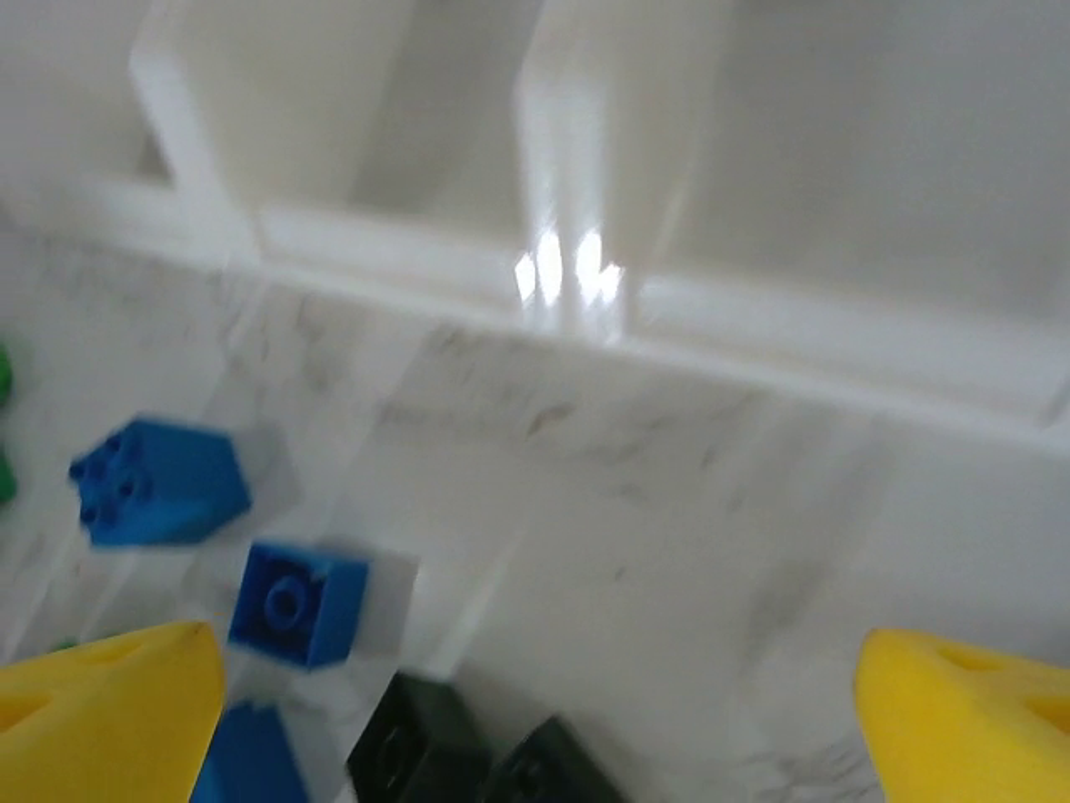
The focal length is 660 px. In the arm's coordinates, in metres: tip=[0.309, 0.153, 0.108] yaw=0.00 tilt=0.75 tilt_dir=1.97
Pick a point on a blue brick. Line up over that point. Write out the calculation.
Blue brick: at (251, 765)
Going straight down, the gripper lands at: (658, 618)
Gap right in the image ≈ -0.121 m
Gap up in the image ≈ -0.046 m
Image right, in the arm's axes = (cos(yaw), sin(yaw)) = (cos(0.00), sin(0.00)) = (1.000, 0.000)
Image up, in the arm's axes = (-sin(yaw), cos(yaw)) = (0.000, 1.000)
Move = gap right * image right + gap up * image up = -0.121 * (1.000, 0.000) + (-0.046) * (0.000, 1.000) = (-0.121, -0.046) m
New position = tip + move = (0.309, 0.153) + (-0.121, -0.046) = (0.188, 0.107) m
Distance to move = sqrt((-0.121)^2 + (-0.046)^2) = 0.129 m
Lined up already (within 0.02 m)? 0.129 >= 0.02, so no
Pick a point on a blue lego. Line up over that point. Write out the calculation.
Blue lego: at (161, 484)
Going straight down, the gripper lands at: (658, 618)
Gap right in the image ≈ -0.144 m
Gap up in the image ≈ 0.037 m
Image right, in the arm's axes = (cos(yaw), sin(yaw)) = (cos(0.00), sin(0.00)) = (1.000, 0.000)
Image up, in the arm's axes = (-sin(yaw), cos(yaw)) = (0.000, 1.000)
Move = gap right * image right + gap up * image up = -0.144 * (1.000, 0.000) + 0.037 * (0.000, 1.000) = (-0.144, 0.037) m
New position = tip + move = (0.309, 0.153) + (-0.144, 0.037) = (0.165, 0.190) m
Distance to move = sqrt((-0.144)^2 + 0.037^2) = 0.149 m
Lined up already (within 0.02 m)? 0.149 >= 0.02, so no
